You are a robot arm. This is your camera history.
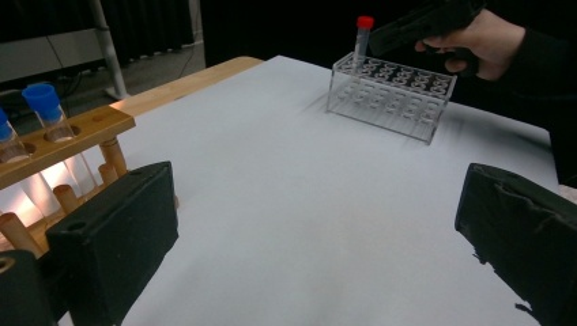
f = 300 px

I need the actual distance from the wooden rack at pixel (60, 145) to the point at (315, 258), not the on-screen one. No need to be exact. 204 millimetres
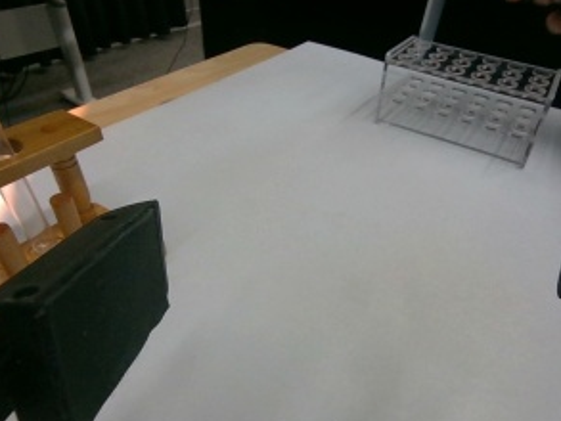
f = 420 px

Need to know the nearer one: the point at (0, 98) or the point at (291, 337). the point at (291, 337)
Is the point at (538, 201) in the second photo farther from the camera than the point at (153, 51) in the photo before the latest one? no
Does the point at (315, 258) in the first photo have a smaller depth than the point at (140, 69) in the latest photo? yes
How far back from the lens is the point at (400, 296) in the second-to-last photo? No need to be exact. 221 millimetres
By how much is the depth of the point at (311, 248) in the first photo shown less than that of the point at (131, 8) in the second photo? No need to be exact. 2018 millimetres
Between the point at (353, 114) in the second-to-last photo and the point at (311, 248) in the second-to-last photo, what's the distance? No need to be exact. 252 millimetres
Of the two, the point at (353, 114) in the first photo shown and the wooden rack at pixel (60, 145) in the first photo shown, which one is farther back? the point at (353, 114) in the first photo shown
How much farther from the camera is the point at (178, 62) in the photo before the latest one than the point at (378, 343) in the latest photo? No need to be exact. 2019 millimetres
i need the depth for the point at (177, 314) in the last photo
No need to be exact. 247 millimetres
